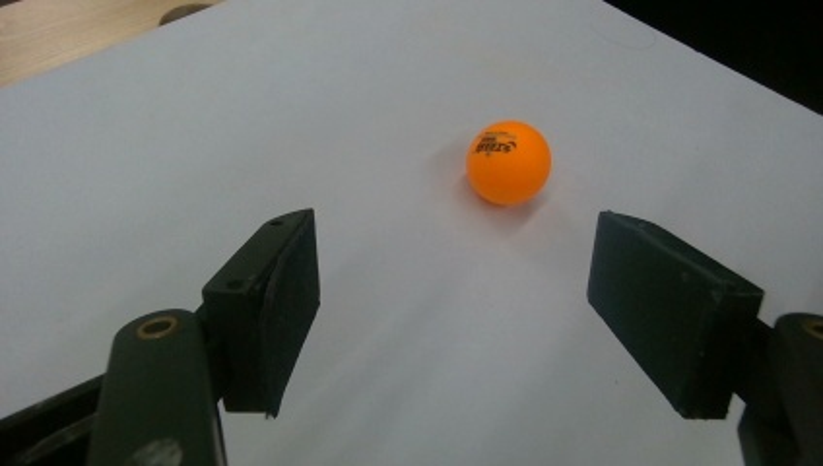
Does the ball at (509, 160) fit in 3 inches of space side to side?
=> Yes
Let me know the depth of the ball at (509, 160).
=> 7.4 inches
